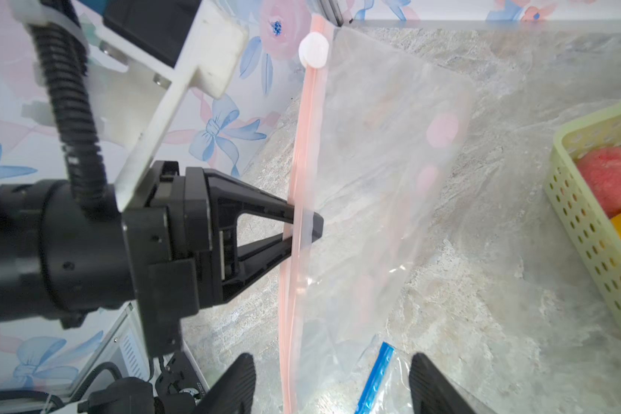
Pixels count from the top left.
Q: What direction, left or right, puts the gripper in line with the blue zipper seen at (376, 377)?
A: Right
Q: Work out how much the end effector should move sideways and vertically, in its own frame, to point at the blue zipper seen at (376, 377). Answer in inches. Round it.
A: 2 in to the right, 8 in down
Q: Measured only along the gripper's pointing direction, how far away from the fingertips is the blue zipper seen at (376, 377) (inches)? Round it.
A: 5 in
